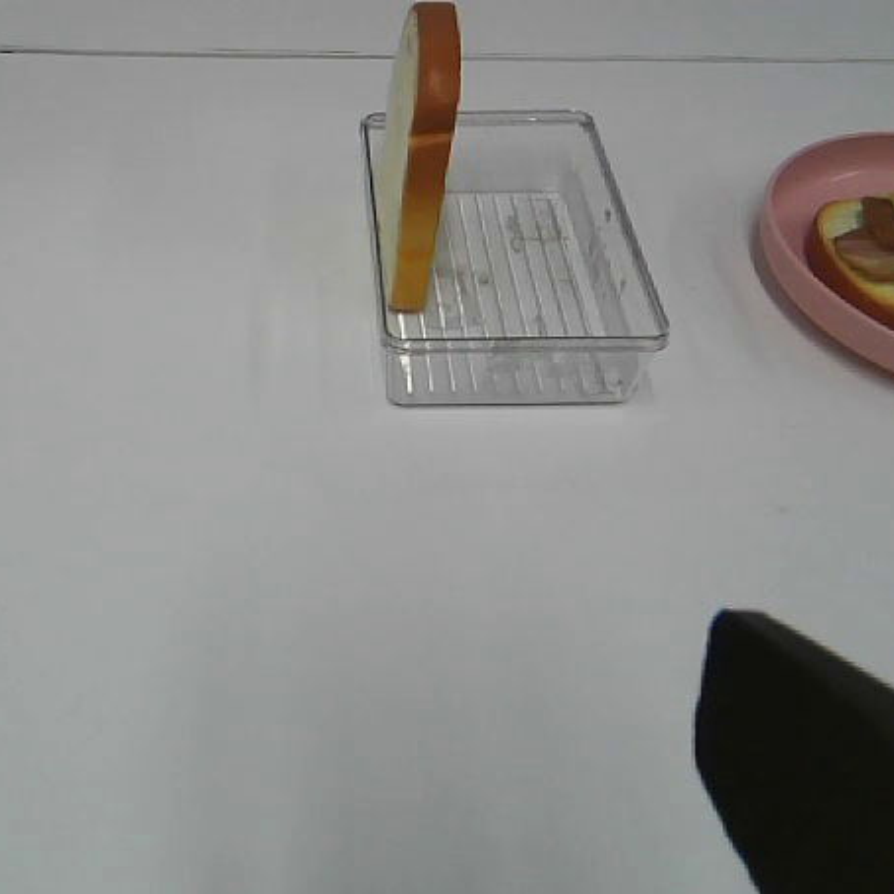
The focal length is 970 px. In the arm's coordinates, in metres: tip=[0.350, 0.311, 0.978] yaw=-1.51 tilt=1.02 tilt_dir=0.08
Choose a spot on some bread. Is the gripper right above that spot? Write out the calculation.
Bread: pixel (422, 113)
Going straight down, the gripper lands: below the picture
Offset right in the picture ≈ 0.048 m
Offset up in the picture ≈ 0.338 m
Picture right, in the arm's axes = (cos(yaw), sin(yaw)) = (cos(-1.51), sin(-1.51)) = (0.061, -0.998)
Picture up, in the arm's axes = (-sin(yaw), cos(yaw)) = (0.998, 0.061)
Move = offset right · picture right + offset up · picture up = 0.048 · (0.061, -0.998) + 0.338 · (0.998, 0.061) = (0.340, -0.027) m
Goal = tip + move = (0.350, 0.311) + (0.340, -0.027) = (0.690, 0.284) m
Length of the move = √(0.340² + (-0.027)²) = 0.341 m
Lined up (within 0.02 m)? 0.341 ≥ 0.02, so no
